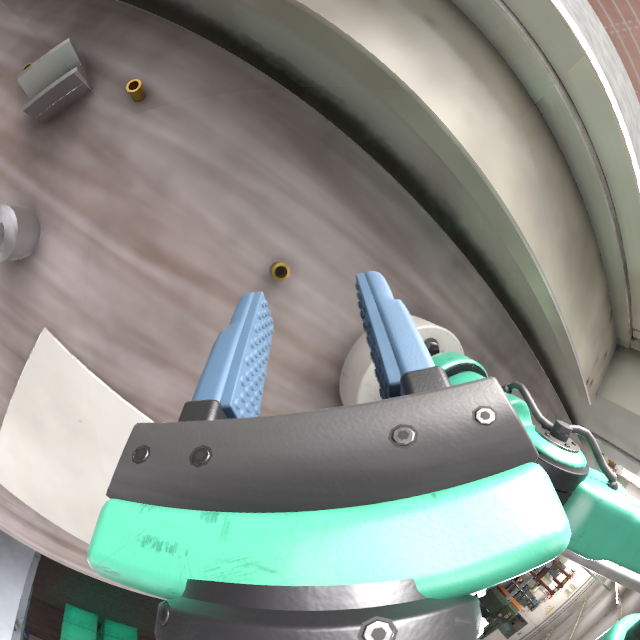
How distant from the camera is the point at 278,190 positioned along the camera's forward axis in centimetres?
24.7

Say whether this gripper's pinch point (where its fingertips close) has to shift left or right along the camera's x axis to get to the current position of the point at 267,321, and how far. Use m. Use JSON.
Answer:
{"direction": "left", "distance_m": 0.018}

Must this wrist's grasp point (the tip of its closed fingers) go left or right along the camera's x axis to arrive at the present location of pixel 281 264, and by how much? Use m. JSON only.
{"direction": "left", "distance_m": 0.030}

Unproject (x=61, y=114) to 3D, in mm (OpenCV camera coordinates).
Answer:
(-245, -195, 155)

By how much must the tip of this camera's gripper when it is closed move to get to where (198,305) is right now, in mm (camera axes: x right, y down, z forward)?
(-106, -5, 130)

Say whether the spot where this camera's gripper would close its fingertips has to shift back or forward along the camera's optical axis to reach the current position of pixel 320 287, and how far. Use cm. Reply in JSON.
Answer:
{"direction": "forward", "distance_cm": 16.2}

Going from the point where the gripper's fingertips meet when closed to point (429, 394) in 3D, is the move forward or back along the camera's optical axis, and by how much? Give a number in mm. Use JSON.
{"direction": "back", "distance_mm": 71}

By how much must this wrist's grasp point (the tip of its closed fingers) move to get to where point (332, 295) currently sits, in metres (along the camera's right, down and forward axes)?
(0.015, -0.016, 0.168)

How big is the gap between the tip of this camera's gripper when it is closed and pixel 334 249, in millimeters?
169

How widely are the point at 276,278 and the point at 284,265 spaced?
0.043 feet

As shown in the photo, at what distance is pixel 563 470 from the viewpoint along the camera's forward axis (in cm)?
11.8

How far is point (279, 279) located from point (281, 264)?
0.013 metres

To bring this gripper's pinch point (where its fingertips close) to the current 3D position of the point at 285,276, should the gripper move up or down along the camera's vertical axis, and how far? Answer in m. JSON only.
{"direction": "up", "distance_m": 0.030}

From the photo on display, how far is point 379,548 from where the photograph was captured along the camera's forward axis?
2.9cm

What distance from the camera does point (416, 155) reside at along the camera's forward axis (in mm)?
262

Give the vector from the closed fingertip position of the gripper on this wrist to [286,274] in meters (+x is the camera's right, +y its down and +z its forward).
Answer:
(-0.026, -0.032, 0.134)

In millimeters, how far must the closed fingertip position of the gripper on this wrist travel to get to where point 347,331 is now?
187

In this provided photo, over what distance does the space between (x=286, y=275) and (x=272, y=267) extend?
1.4 cm

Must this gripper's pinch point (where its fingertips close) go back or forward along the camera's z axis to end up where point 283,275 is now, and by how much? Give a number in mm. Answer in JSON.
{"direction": "forward", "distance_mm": 141}

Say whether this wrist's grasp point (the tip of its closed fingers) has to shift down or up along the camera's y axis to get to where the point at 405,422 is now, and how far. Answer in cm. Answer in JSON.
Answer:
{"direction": "down", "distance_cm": 2.5}
